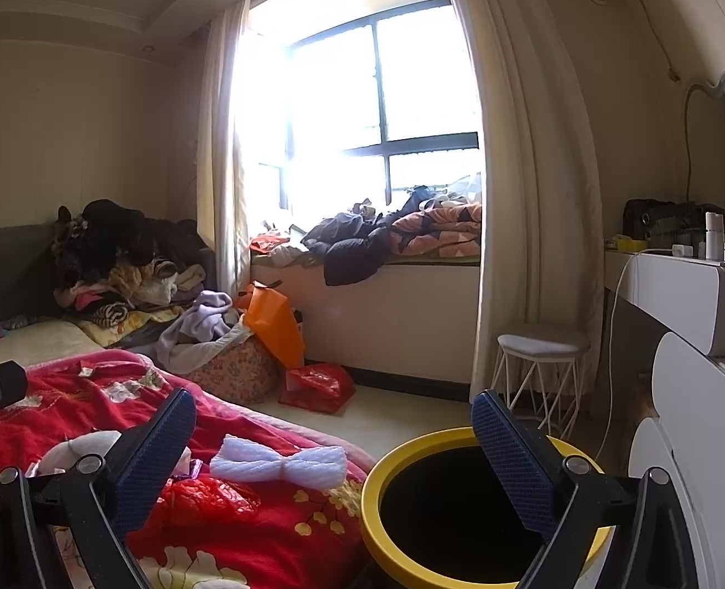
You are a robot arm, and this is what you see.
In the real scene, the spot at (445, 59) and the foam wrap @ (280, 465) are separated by 2.55m, point to point.
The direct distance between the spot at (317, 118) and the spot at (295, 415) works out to 2.25m.
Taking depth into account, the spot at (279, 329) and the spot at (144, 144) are 2.10m apart.
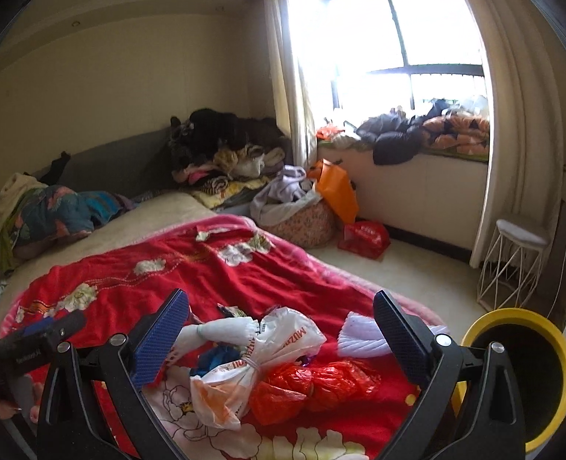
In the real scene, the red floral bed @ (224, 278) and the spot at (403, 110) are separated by 1.81m, point to point.
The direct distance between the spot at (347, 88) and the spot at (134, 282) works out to 2.57m.
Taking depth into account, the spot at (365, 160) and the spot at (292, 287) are 1.43m apart.
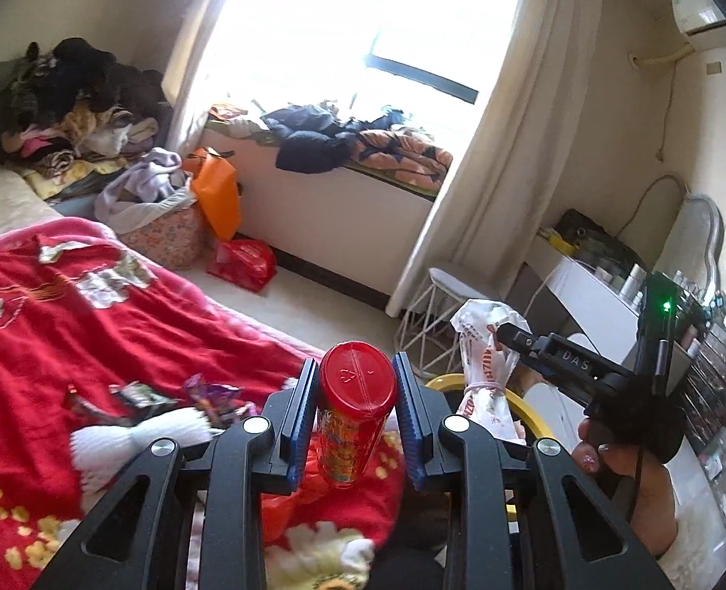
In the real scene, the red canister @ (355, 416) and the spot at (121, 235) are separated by 1.48m, point to point.
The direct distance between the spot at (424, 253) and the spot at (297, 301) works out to 0.66m.
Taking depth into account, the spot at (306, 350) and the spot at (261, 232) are 1.38m apart.
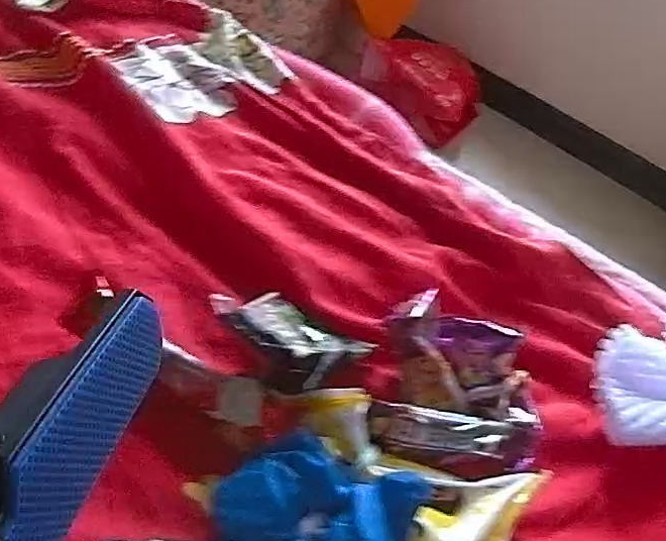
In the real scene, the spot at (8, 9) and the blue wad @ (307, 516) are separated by 0.46m, point to point.
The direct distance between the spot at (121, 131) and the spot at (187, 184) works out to 0.07m.
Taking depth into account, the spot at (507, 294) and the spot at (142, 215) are 0.21m apart.
